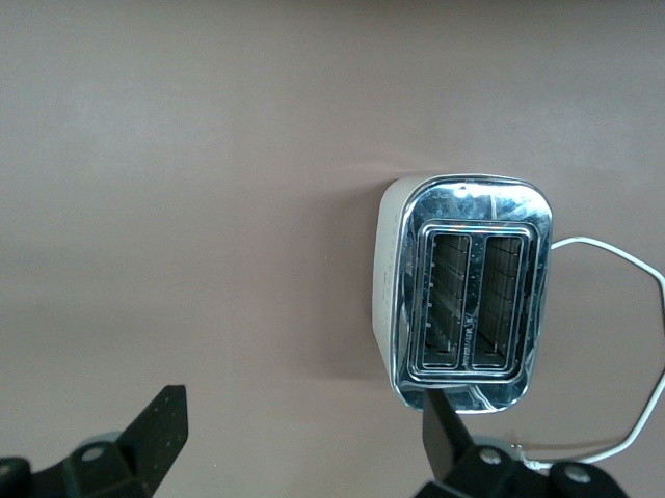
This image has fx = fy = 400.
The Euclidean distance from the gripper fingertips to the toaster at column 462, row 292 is 27.6 cm.
